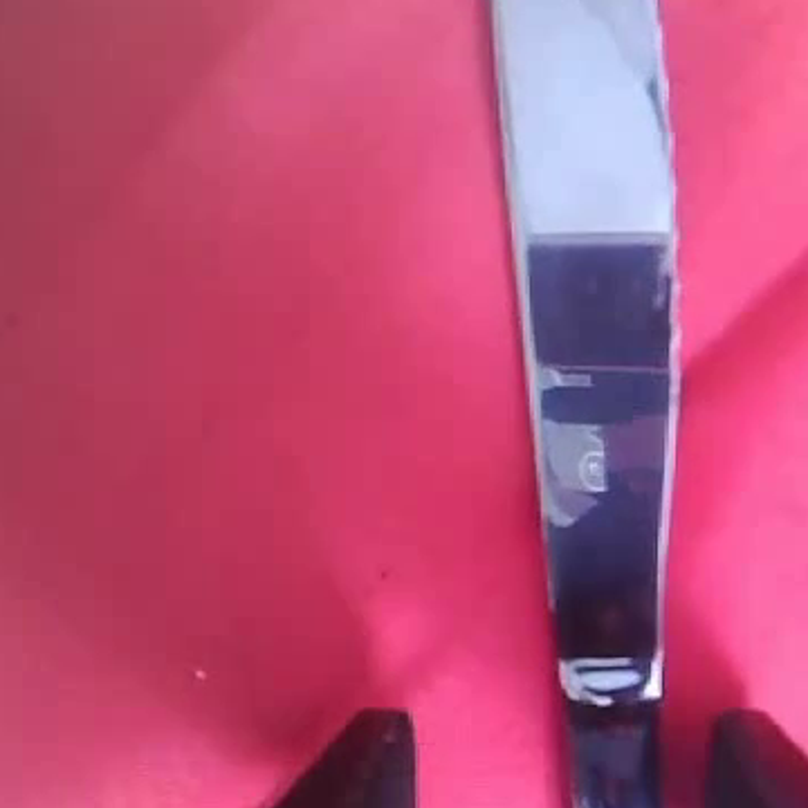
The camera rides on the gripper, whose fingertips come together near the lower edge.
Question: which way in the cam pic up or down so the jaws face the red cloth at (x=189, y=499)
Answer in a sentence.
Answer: Shift up, then it points at the red cloth.

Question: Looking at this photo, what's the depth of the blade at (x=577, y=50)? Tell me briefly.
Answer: Approximately 4.1 in.

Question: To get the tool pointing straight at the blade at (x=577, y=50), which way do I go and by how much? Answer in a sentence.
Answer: Shift it 0.1 in to the right and 2.9 in up.

